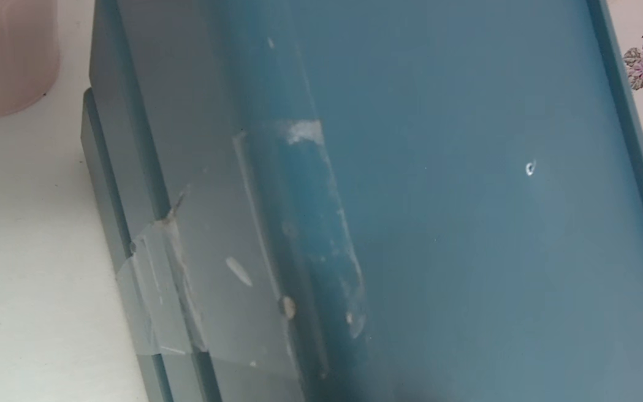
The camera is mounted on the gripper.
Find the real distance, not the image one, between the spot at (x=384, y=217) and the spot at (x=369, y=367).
3.4 cm

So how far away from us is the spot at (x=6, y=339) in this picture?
22.5 cm

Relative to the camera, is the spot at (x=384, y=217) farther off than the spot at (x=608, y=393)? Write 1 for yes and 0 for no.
0

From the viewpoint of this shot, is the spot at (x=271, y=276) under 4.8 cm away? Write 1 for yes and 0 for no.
0

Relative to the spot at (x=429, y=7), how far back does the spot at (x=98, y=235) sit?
13.7 cm

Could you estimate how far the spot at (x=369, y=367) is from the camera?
7.3 cm

